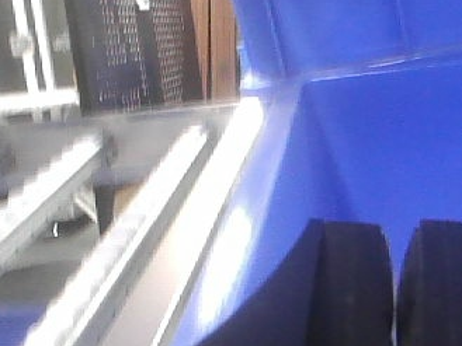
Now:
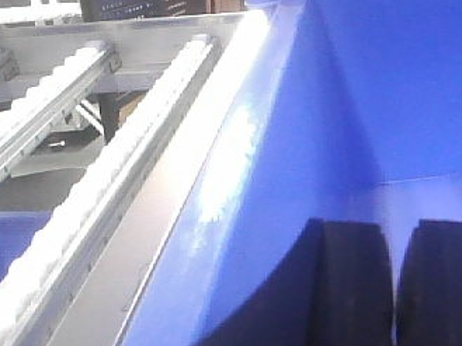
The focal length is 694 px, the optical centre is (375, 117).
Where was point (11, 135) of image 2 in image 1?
[8, 232]
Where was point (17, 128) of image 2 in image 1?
[14, 224]
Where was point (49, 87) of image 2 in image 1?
[47, 182]
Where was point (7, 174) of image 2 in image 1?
[1, 272]
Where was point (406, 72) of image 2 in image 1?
[397, 162]
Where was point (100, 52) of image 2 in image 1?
[97, 146]
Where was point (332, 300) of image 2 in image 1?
on the gripper
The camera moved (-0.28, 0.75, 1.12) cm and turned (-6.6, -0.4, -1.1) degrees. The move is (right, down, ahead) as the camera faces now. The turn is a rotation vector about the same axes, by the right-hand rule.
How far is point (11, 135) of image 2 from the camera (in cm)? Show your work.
Same point in image 1: (8, 232)
Lens distortion: too large to triangulate
Depth ≈ 78.2 cm
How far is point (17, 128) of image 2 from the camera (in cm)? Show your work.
Same point in image 1: (14, 224)
Lens distortion: too large to triangulate
Depth ≈ 79.2 cm
